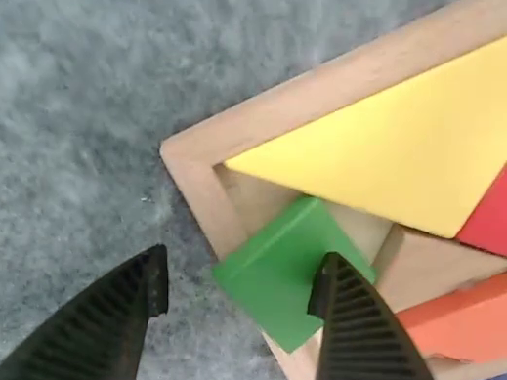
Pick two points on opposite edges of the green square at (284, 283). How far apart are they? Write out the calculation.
Physical size ≈ 3.6 cm
Edges: (248, 313), (345, 234)
Size in pixels = √((345 - 248)² + (313 - 234)²) = 125 px
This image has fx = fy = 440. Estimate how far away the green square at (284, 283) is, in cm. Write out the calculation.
Distance = focal length × physical size / size in pixels = 440 × 3.6 / 125 = 12.7 cm
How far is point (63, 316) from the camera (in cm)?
9.6
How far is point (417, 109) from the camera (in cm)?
11.1
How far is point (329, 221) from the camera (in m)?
0.124
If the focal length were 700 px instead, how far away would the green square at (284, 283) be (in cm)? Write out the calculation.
Distance = focal length × physical size / size in pixels = 700 × 3.6 / 125 = 20.2 cm
